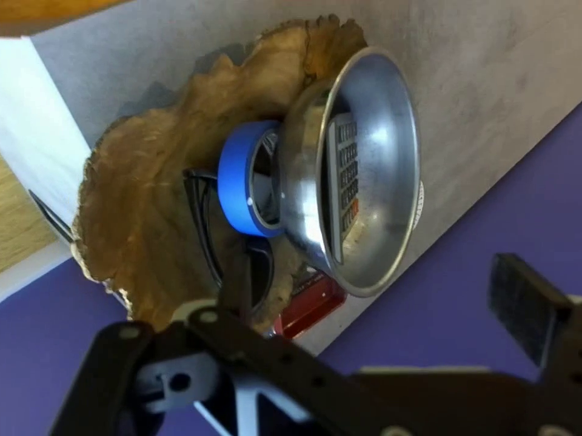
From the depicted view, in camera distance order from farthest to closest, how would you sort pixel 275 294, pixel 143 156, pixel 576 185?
pixel 576 185, pixel 275 294, pixel 143 156

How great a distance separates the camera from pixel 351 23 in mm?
374

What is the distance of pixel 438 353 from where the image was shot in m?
0.597

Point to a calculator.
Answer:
[342,181]

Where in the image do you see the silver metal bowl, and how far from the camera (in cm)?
(382, 145), 43.5 cm

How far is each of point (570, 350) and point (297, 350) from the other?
5.6 cm

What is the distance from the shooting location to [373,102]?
1.321ft

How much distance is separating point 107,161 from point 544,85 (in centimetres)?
79.6

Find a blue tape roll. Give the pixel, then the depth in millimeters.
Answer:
(234,181), 329 millimeters

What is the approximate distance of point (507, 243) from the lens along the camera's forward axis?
720 mm

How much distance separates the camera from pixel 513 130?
0.768m

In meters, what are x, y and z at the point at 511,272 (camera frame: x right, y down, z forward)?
(0.071, 0.018, 0.145)

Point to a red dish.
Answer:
(313, 305)

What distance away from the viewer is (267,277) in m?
0.374

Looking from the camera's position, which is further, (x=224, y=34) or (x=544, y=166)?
(x=544, y=166)

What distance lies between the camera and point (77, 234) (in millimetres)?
272

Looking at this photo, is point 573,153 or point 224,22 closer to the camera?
point 224,22

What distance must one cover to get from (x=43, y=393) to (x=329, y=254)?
607 millimetres

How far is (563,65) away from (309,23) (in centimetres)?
69.8

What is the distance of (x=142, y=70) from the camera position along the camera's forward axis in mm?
322

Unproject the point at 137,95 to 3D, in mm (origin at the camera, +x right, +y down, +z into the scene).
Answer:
(-112, -90, 325)

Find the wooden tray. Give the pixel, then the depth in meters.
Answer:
(136,212), 0.324 meters
